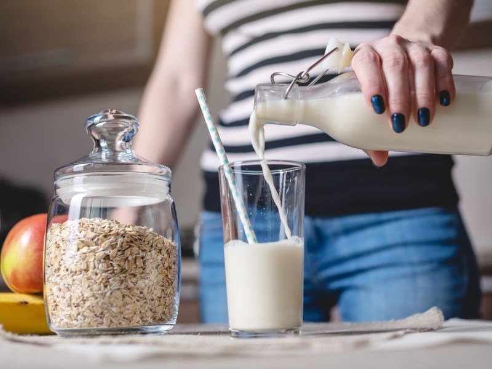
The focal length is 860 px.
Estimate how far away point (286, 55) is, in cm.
102.8
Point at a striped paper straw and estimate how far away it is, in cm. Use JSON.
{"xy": [227, 166], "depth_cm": 70.7}
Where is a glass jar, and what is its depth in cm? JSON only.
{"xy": [112, 239], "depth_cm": 68.6}
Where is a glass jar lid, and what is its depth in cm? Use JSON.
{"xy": [112, 166], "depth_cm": 72.0}
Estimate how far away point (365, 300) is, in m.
0.956
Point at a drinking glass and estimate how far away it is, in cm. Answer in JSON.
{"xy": [272, 251], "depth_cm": 70.1}
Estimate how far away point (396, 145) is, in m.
0.733
